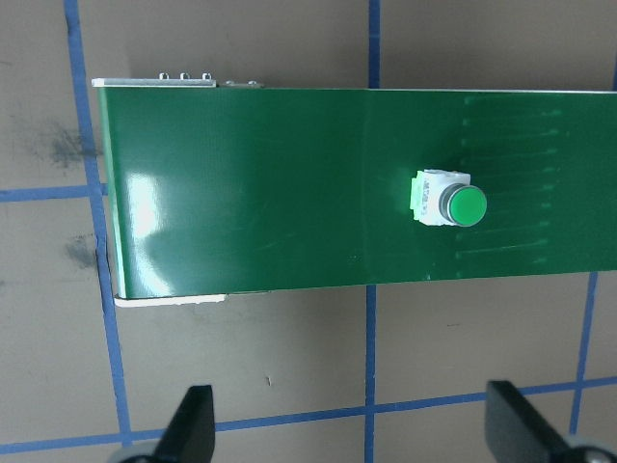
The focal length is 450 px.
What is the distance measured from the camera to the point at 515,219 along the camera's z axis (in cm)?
36.2

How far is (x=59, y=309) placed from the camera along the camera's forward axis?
0.389 metres

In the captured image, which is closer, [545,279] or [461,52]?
[461,52]

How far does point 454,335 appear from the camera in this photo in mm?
454

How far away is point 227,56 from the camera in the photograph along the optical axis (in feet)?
1.201

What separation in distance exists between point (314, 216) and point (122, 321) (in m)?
0.206

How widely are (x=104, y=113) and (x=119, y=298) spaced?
131 millimetres

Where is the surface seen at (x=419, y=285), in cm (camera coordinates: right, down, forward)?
(10.4, 5.6, 43.6)

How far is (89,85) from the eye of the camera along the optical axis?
35.6 cm

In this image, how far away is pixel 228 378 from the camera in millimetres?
427

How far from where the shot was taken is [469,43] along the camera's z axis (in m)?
0.394

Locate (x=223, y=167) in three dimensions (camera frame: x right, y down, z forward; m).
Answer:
(-0.065, -0.044, 0.318)

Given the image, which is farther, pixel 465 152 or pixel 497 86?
pixel 497 86

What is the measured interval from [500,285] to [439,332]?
0.078m

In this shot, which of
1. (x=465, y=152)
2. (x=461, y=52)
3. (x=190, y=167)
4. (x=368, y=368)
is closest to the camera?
(x=190, y=167)

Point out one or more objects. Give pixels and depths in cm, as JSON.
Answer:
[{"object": "button", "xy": [453, 204], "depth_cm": 30.0}]

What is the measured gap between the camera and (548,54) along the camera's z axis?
0.407 metres

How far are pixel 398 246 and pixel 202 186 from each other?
155 millimetres
